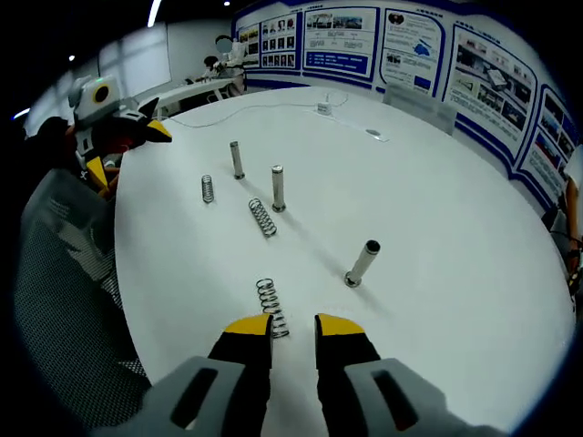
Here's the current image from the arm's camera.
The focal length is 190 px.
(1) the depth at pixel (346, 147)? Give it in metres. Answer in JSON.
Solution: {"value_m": 0.354}
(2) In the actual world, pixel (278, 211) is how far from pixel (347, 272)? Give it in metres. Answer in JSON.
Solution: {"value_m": 0.107}
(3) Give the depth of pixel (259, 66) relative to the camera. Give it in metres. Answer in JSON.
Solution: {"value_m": 2.771}
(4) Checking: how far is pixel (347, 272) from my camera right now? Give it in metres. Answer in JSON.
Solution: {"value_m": 0.174}
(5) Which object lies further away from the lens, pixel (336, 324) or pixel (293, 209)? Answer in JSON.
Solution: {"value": "pixel (293, 209)"}
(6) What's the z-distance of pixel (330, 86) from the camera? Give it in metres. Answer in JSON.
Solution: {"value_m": 2.085}
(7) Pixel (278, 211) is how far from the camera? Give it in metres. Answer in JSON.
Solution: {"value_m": 0.228}
